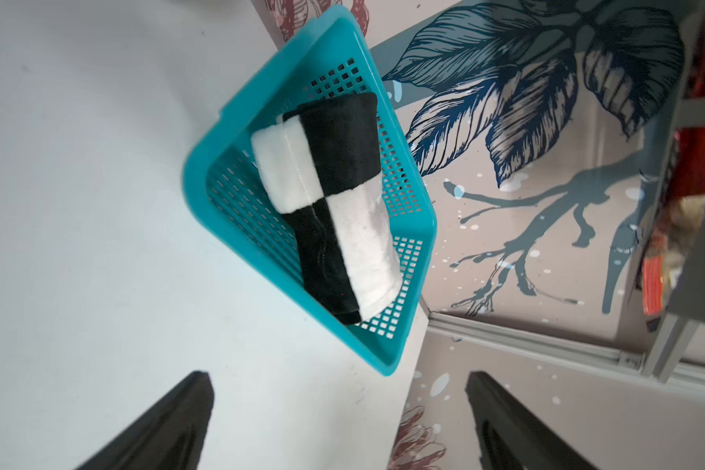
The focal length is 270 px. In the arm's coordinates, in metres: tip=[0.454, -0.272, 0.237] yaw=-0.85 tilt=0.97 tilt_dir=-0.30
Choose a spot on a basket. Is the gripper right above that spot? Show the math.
Basket: pixel (196, 176)
Going straight down, the gripper lands at: (145, 292)
Error right in the picture ≈ 0.000 m
Error up in the picture ≈ 0.082 m
Picture right, in the arm's axes = (cos(yaw), sin(yaw)) = (cos(-0.85), sin(-0.85)) = (0.660, -0.751)
Picture up, in the arm's axes = (-sin(yaw), cos(yaw)) = (0.751, 0.660)
Move = error right × picture right + error up × picture up = 0.000 × (0.660, -0.751) + 0.082 × (0.751, 0.660) = (0.062, 0.054) m
Goal = tip + move = (0.454, -0.272) + (0.062, 0.054) = (0.516, -0.218) m
Distance to move = √(0.062² + 0.054²) = 0.082 m
Lined up (within 0.02 m)? 0.082 ≥ 0.02, so no
